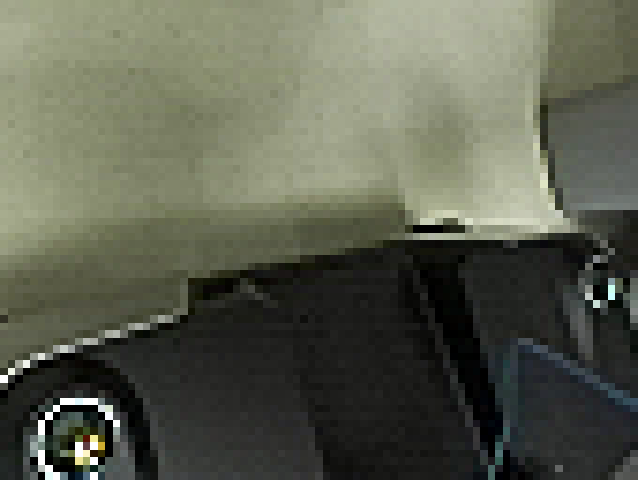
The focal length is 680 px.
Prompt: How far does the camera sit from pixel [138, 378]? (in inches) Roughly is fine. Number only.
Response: 17

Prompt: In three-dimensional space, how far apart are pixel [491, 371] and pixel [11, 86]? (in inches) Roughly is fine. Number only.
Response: 21

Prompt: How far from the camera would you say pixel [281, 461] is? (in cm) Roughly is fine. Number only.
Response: 48

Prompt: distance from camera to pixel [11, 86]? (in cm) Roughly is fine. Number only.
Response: 67

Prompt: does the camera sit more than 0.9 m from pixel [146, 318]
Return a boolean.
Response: false

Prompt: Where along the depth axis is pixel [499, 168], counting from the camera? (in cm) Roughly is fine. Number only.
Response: 113

